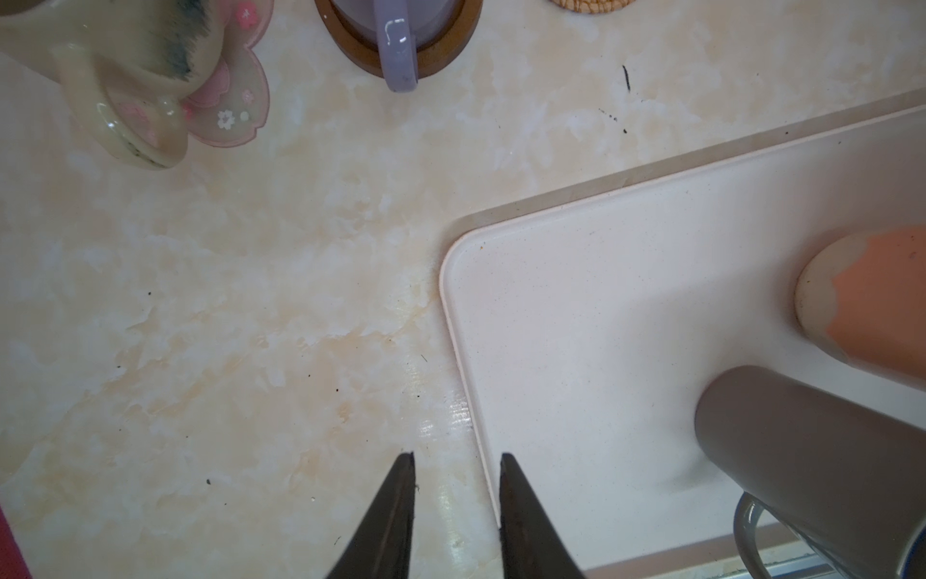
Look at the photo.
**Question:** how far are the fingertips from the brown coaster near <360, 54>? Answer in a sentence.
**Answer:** The distance from the fingertips to the brown coaster near <360, 54> is 22.6 centimeters.

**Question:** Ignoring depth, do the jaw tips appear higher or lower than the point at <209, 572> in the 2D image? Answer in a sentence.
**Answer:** In the 2D image, the jaw tips appear higher than the point at <209, 572>.

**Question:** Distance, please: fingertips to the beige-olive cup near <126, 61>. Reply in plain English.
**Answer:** Distance from the fingertips to the beige-olive cup near <126, 61>: 22.3 centimeters.

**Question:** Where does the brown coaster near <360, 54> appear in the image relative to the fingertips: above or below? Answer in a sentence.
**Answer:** In the image, the brown coaster near <360, 54> is above the fingertips.

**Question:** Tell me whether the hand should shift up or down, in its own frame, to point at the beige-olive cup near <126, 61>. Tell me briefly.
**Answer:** Move the gripper up.

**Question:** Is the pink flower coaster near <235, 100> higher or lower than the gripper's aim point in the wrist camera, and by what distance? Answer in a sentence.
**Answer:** In the tool frame, the up-or-down offset from the tool line to the pink flower coaster near <235, 100> is 9.3 centimeters up.

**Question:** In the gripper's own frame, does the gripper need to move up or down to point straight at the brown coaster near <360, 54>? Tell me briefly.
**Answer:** You'd move up.

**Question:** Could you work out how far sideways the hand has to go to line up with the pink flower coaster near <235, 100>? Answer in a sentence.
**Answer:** I need to move sideways to line up with the pink flower coaster near <235, 100>, and the move is 14.5 centimeters left.

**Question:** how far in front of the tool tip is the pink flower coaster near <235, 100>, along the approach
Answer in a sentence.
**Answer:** The forward offset of the pink flower coaster near <235, 100> from the gripper's fingertips along the gripper's pointing direction is 18.7 centimeters.

